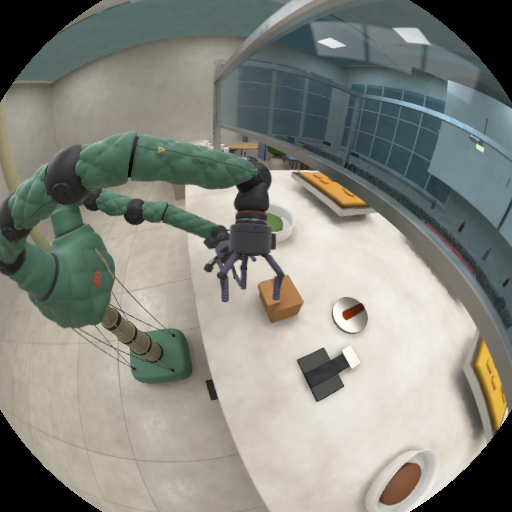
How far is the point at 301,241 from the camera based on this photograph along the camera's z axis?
1034 mm

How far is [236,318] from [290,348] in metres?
0.24

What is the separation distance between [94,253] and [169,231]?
2.20m

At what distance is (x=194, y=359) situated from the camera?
130.2 cm

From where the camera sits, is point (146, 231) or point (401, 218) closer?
point (401, 218)

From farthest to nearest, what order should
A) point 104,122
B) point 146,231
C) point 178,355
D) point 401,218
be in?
point 104,122, point 146,231, point 178,355, point 401,218

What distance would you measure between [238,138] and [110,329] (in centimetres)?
571.3

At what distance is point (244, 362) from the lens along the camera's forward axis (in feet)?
1.80

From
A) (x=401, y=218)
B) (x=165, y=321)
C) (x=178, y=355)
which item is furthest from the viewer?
(x=165, y=321)

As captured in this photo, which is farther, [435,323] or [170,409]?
[170,409]

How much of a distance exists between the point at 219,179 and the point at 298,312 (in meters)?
0.58

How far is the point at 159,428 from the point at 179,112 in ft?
20.24

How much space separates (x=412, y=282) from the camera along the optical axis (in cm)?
83.3

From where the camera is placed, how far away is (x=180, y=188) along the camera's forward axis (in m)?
3.08

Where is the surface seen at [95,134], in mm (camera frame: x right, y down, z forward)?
(-4608, -3488, 2809)

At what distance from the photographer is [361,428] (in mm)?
341

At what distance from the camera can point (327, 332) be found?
63.8 cm

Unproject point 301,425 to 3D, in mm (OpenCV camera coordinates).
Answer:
(147, 547, 384)

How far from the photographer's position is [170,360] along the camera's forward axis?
3.614ft

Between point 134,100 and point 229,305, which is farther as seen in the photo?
point 134,100

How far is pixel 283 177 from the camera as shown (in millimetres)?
1812

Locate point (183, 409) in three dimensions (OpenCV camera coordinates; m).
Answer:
(-0.571, 1.209, 0.970)

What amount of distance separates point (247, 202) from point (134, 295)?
78.69 inches
